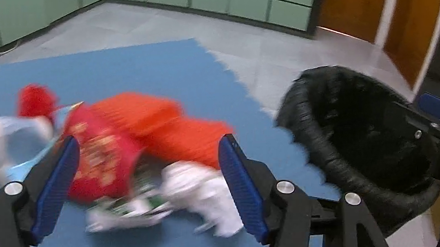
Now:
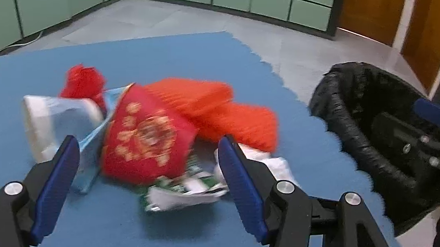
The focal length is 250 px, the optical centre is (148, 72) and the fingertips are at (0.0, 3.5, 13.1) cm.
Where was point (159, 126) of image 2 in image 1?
[104, 145]
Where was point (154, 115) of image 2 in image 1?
[100, 135]
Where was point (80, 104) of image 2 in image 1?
[31, 124]
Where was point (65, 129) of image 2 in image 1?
[18, 148]
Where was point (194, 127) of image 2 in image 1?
[140, 147]
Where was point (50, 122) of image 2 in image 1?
[3, 142]
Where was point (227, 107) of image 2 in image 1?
[178, 124]
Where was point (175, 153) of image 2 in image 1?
[120, 172]
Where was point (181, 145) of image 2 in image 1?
[126, 165]
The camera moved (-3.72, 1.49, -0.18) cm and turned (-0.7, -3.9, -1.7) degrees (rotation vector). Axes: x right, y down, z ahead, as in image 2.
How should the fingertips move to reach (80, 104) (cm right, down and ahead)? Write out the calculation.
Same point in image 1: (31, 124)
Lens distortion: too large to triangulate
Estimated depth ≈ 25.2 cm
Right of the camera ≈ -7.1 cm
Down from the camera ≈ 3.4 cm
From the fingertips = (right, down, depth) − fingertips = (-7.1, 3.4, 25.2) − (0.0, 3.5, 13.1) = (-7.1, -0.1, 12.1) cm
Between the fingers? no
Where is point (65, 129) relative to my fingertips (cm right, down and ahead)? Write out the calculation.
Same point in image 1: (18, 148)
Lens distortion: too large to triangulate
Estimated depth ≈ 23.3 cm
Right of the camera ≈ -8.3 cm
Down from the camera ≈ 5.6 cm
From the fingertips = (right, down, depth) − fingertips = (-8.3, 5.6, 23.3) − (0.0, 3.5, 13.1) = (-8.3, 2.1, 10.2) cm
Between the fingers? no
